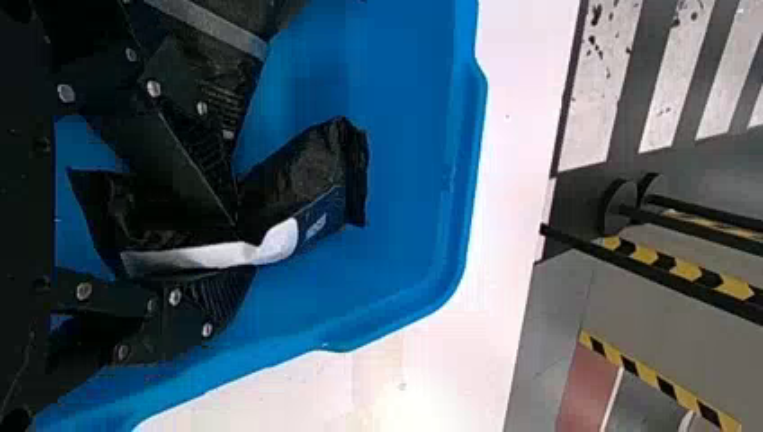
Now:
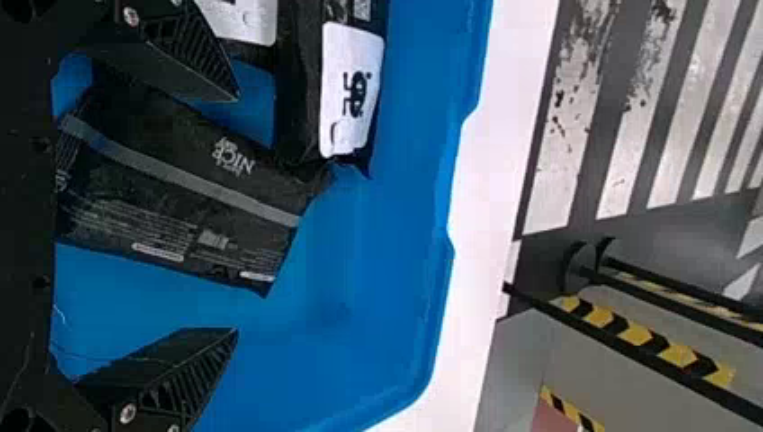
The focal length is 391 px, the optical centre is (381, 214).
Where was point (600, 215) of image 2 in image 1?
[642, 148]
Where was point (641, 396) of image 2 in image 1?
[689, 336]
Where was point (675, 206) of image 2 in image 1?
[728, 136]
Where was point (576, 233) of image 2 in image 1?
[617, 168]
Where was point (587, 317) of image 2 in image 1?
[631, 255]
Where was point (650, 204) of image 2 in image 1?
[699, 134]
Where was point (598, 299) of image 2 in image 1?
[641, 239]
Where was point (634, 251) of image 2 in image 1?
[680, 186]
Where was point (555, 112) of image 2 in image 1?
[591, 31]
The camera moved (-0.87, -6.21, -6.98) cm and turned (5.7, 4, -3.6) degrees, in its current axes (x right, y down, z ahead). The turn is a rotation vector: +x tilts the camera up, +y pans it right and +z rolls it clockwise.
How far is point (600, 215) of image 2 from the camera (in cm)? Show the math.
Match in image 1: (642, 148)
Lens distortion: small
Without the rotation = (642, 148) rotated by (-5.7, -4, 3.6) degrees = (604, 204)
Shift in y = 204 - 215 = -11 px
Pixels from centre = 204 - 214 = -10 px
Depth = (focal length * move down - pixels from centre * move ahead) / shift = (391 * (-6.21) - (-10) * (-6.98)) / (-11) = (-2428.11 - 69.8) / (-11) = -2497.91 / (-11) = 227.1 cm
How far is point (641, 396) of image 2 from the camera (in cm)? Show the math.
Match in image 1: (689, 336)
Lens distortion: small
Without the rotation = (689, 336) rotated by (-5.7, -4, 3.6) degrees = (648, 391)
Shift in x = 648 - 641 = 7 px, too small to triangulate
Depth ≈ 201.0 cm
